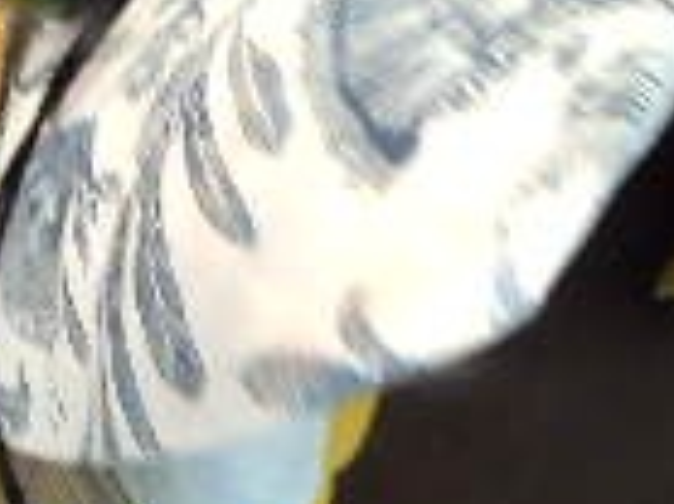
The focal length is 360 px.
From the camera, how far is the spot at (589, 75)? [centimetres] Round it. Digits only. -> 6
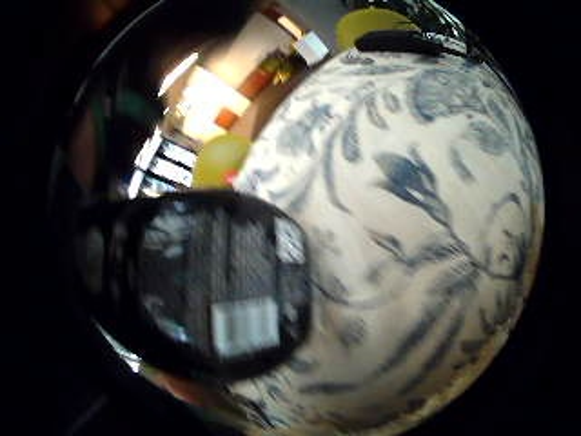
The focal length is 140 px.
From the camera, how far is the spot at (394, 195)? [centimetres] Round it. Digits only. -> 7
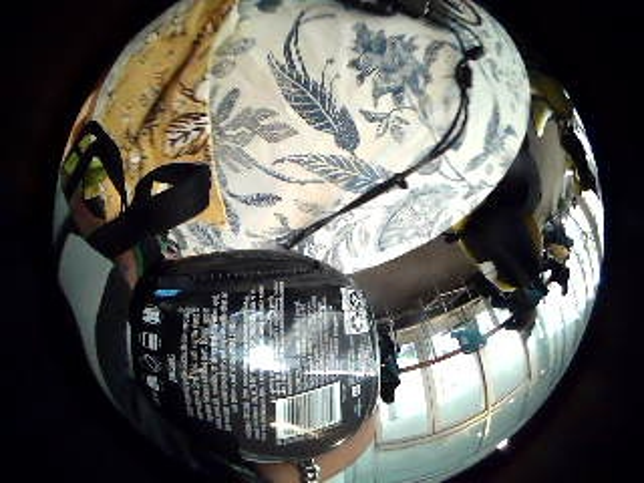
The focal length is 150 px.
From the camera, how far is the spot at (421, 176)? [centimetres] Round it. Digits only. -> 13
